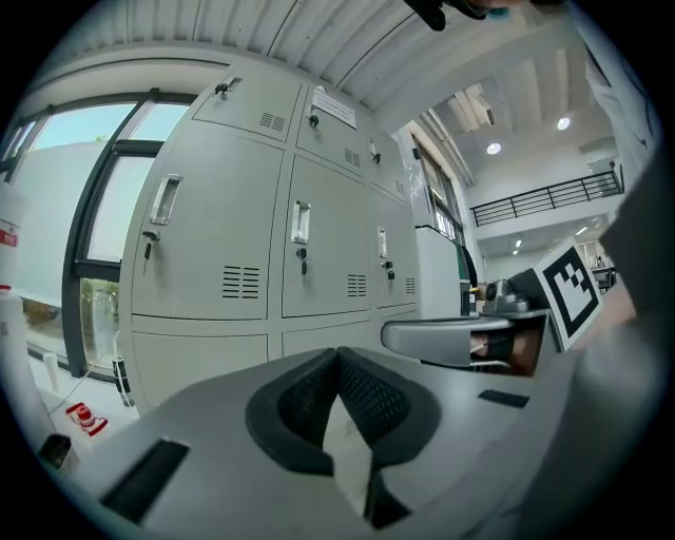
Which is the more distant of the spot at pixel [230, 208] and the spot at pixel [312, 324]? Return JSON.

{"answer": "spot at pixel [312, 324]"}

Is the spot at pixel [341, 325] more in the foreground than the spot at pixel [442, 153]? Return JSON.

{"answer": true}

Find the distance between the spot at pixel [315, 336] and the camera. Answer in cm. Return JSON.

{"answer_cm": 34.7}

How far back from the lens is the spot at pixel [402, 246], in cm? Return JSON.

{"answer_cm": 59.8}

